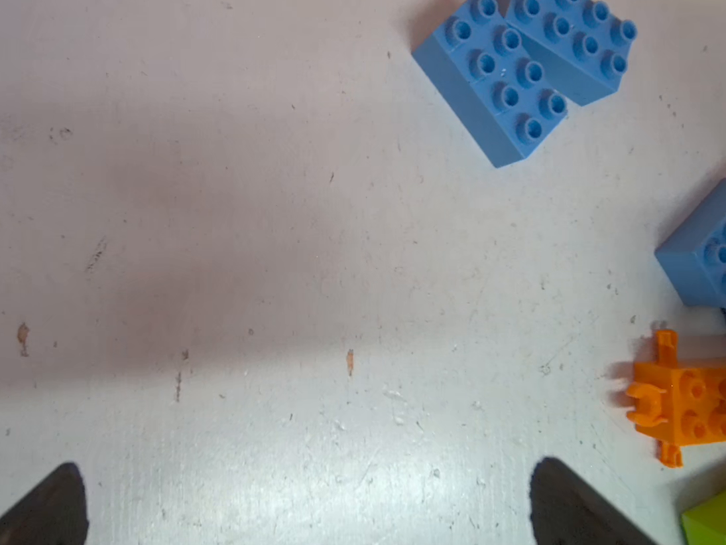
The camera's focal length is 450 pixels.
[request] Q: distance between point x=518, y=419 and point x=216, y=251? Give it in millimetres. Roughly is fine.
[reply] About 152mm.
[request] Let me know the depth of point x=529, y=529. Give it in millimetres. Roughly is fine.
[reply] Maybe 220mm.
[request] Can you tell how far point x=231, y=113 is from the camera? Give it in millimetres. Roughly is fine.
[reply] 169mm, roughly.
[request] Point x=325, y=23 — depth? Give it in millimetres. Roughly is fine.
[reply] The camera is 184mm from point x=325, y=23.
